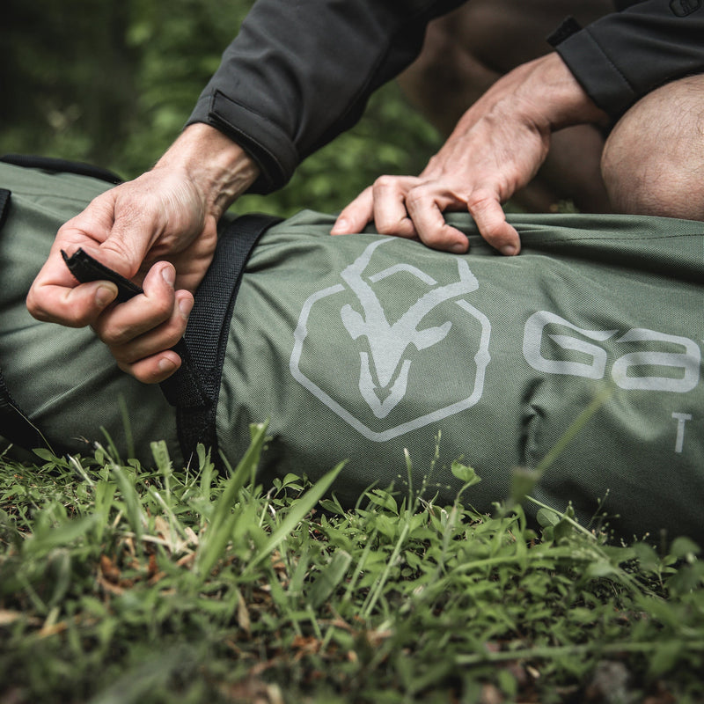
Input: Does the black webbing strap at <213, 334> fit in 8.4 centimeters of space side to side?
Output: Yes
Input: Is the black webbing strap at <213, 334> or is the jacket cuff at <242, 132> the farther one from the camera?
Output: The jacket cuff
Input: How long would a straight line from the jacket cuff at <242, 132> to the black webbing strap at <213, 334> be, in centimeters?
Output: 23.4 centimeters
